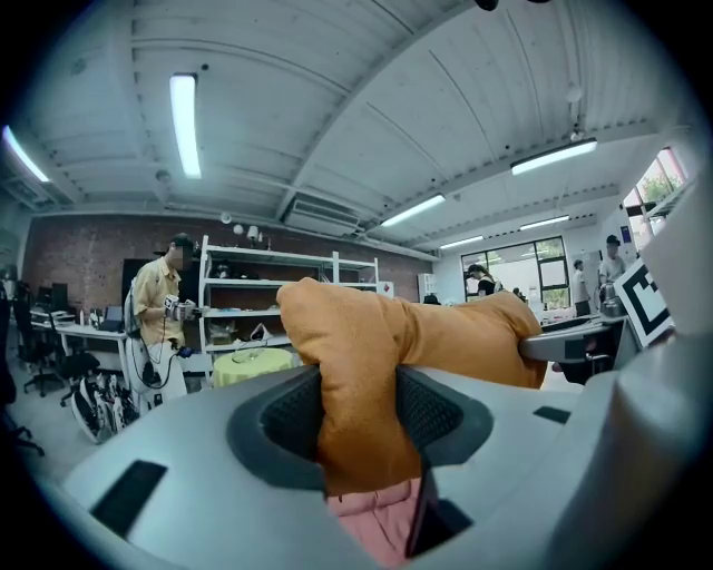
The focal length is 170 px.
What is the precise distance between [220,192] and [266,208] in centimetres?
85.8

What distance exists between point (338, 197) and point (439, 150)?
172.8 cm

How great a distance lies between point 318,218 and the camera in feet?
9.048

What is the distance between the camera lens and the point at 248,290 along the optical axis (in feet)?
7.904

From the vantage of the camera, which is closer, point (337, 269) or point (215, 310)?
point (215, 310)

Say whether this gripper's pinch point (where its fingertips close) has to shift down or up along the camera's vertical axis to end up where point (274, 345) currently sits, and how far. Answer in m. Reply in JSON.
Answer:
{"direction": "down", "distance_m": 0.845}

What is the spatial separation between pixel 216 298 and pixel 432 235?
5186 millimetres

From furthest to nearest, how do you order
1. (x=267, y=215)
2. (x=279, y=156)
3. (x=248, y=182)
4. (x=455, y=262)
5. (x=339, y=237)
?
(x=455, y=262)
(x=339, y=237)
(x=267, y=215)
(x=248, y=182)
(x=279, y=156)

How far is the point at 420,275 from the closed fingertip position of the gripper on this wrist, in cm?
588.4

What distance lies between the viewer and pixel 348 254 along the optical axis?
3.840 metres

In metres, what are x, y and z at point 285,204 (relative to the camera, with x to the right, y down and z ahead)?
(-1.171, -1.260, 2.407)

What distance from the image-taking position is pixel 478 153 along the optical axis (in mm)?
1575

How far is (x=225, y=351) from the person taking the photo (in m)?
1.718

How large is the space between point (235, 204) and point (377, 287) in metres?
3.093

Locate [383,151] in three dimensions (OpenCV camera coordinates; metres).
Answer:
(0.293, -1.605, 1.738)

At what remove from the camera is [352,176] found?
7.186ft

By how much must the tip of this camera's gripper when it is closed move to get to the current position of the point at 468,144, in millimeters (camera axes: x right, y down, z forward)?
(1297, -1733, 1357)

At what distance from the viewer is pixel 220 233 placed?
2.213m

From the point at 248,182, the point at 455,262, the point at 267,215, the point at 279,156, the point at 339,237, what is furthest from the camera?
the point at 455,262

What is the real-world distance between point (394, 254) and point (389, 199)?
7.502 ft

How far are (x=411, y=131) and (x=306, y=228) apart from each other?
2372mm

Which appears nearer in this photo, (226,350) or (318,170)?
(226,350)

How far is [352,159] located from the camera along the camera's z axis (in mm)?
1860

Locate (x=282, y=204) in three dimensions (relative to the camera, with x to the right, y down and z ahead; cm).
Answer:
(-121.9, -125.4, 238.6)

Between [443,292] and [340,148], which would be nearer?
[340,148]

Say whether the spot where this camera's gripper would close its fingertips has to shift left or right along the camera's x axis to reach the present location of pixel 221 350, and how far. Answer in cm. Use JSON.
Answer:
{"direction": "left", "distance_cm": 168.8}

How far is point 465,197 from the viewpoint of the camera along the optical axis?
2.715 m
